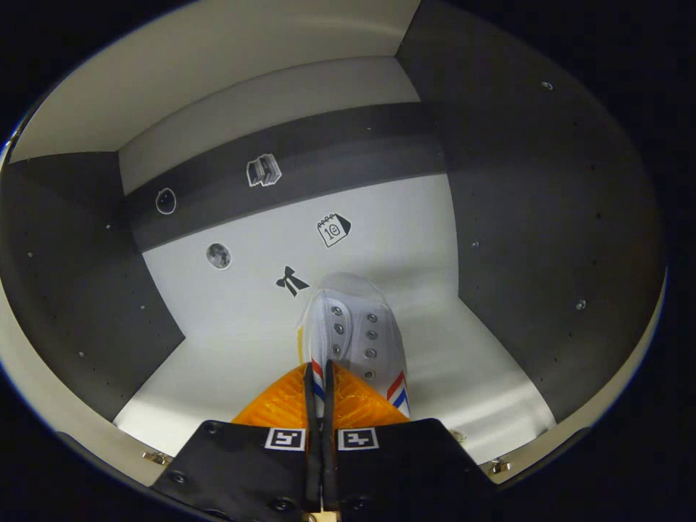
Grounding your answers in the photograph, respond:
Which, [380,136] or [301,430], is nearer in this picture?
[301,430]

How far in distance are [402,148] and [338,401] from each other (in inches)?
11.65

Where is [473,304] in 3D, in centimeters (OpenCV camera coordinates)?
(17.2, 6.5, 27.6)

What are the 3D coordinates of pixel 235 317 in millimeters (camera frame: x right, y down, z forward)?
(-180, 105, 334)

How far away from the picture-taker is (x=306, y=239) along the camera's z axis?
29.4 cm

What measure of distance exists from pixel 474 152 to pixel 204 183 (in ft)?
1.065

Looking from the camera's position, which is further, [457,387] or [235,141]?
[235,141]

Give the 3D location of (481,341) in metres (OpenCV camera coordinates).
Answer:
(0.162, 0.106, 0.228)

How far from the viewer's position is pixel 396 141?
25.1 centimetres

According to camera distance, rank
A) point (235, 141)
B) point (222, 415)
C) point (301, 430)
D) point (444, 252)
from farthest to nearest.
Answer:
point (444, 252)
point (235, 141)
point (222, 415)
point (301, 430)

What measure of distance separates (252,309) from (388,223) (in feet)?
0.808

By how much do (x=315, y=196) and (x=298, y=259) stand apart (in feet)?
0.315

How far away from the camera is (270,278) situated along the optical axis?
311 mm

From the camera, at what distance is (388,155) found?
258 mm

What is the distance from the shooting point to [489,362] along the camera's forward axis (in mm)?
193

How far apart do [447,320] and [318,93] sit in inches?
14.88

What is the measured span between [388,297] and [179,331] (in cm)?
37.5

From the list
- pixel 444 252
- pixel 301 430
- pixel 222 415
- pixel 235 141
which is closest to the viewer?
pixel 301 430

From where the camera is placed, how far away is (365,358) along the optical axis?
143 millimetres

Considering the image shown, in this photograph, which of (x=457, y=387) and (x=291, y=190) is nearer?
(x=457, y=387)

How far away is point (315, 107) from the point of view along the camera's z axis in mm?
229

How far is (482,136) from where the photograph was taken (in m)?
0.149

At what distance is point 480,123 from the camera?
14.1 centimetres
